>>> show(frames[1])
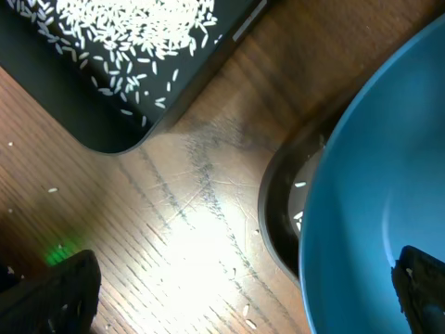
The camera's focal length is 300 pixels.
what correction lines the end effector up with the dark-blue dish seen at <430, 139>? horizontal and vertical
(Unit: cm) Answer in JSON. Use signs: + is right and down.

{"right_cm": 9.0, "down_cm": -2.3}

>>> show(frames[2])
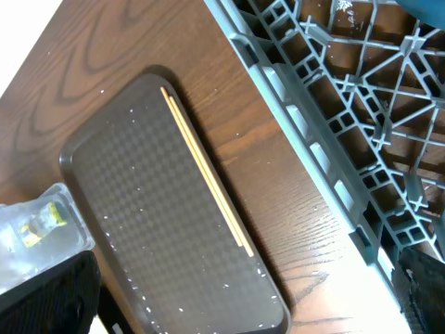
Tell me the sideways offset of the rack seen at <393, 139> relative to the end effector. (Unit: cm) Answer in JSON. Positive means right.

{"right_cm": 15.0}

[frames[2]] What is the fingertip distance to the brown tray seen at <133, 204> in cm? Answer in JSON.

{"result_cm": 43.0}

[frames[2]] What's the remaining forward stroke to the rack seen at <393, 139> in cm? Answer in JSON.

{"result_cm": 21.3}

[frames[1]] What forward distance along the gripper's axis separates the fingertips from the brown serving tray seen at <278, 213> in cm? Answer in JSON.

{"result_cm": 6.4}

